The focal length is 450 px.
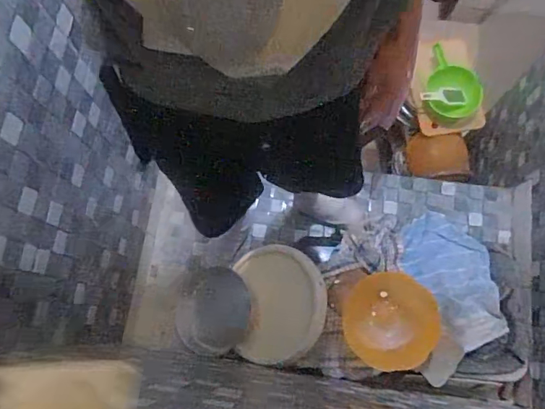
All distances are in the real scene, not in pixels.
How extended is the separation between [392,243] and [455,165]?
575 mm

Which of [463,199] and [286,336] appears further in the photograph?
[463,199]

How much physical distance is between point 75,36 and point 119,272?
0.562 meters

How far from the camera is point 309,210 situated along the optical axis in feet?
4.379

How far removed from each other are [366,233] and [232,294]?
0.405 metres

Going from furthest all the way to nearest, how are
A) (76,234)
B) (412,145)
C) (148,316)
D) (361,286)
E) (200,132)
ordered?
(412,145) > (148,316) > (361,286) > (76,234) > (200,132)

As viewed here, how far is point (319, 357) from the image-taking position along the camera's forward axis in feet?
3.506

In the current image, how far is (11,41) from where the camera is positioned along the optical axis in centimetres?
60.7

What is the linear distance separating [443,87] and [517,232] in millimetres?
552

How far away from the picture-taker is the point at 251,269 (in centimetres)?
125.9

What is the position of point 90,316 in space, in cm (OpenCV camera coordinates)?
(-38.7, 23.9, 96.6)

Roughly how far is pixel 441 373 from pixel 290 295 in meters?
0.400

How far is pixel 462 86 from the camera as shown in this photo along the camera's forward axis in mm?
1542

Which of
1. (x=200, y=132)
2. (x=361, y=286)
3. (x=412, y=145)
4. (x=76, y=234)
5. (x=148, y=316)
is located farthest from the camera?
(x=412, y=145)

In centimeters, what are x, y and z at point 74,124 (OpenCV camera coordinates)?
(-34.6, -13.9, 79.2)

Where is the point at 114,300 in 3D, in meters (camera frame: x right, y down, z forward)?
(-0.379, 0.232, 1.089)

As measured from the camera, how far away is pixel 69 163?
79.4 cm

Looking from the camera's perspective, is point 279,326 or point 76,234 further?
point 279,326

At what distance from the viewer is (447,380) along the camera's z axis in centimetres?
106.6

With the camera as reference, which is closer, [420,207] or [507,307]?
[507,307]

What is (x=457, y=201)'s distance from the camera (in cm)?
134.9

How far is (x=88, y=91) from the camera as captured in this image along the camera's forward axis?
0.820m

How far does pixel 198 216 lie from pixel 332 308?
508 mm
